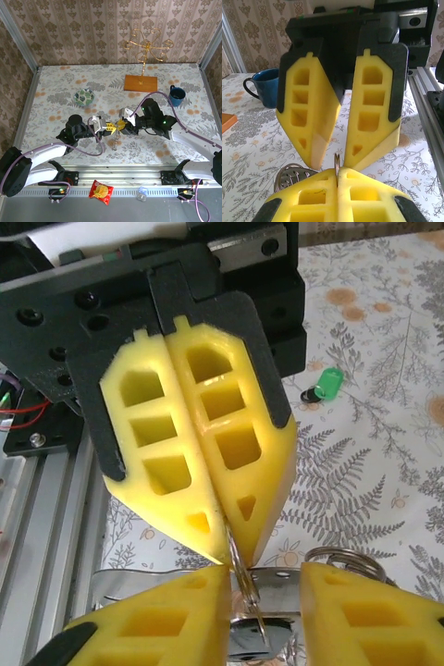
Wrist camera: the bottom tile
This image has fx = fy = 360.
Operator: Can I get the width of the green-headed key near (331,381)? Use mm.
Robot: 24 mm
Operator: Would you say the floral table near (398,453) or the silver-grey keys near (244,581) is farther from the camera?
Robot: The floral table is more distant.
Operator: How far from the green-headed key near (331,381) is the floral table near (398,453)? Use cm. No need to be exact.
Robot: Around 10 cm.
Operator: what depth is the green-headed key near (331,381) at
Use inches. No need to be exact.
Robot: 15 in from the camera.
